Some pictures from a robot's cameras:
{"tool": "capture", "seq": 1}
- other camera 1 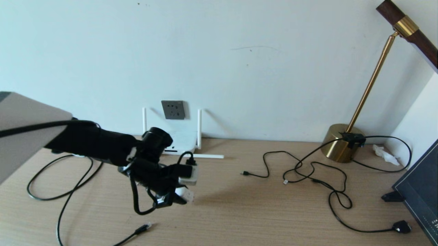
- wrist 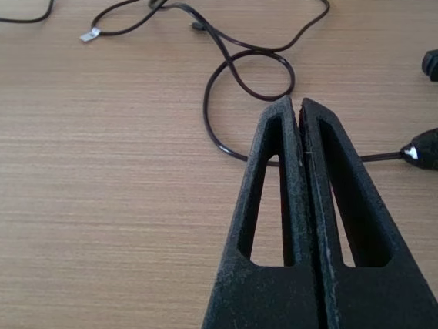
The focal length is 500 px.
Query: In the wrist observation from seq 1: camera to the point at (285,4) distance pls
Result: 0.459 m
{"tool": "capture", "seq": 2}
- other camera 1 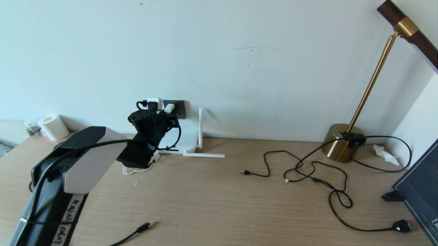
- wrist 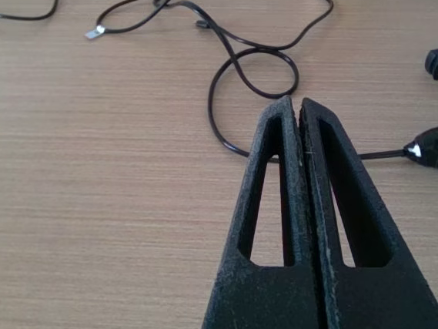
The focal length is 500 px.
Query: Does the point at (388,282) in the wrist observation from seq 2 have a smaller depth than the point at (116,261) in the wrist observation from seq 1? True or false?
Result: true
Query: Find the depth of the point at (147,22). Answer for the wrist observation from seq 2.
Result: 0.457 m
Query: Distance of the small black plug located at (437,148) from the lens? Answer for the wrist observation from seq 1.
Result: 0.312 m
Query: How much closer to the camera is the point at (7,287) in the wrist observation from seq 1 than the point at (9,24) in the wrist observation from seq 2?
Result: 0.174 m
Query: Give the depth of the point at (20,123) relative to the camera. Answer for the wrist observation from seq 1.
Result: 0.388 m
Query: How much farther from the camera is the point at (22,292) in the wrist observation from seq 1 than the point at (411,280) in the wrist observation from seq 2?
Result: 0.219 m
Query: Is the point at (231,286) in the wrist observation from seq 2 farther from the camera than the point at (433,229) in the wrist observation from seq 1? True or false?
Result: false
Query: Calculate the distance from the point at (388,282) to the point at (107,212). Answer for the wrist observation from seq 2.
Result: 0.269 m
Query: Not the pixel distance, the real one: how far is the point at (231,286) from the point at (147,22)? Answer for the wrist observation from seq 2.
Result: 0.413 m
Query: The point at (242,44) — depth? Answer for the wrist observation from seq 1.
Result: 0.419 m
